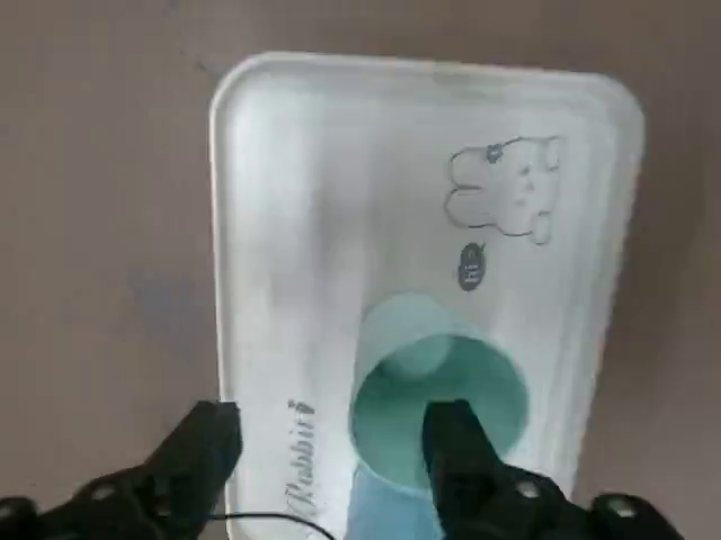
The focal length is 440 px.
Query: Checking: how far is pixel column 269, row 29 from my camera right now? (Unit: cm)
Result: Close to 21.0 centimeters.
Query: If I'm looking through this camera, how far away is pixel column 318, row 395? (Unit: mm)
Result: I'd say 261 millimeters.
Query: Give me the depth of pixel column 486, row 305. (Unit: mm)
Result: Somewhere near 255 millimeters.
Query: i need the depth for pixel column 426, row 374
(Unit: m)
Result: Maybe 0.258 meters.
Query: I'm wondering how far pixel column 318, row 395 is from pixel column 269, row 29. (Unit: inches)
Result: About 7.8 inches.
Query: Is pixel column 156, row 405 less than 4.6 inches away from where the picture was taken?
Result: nope
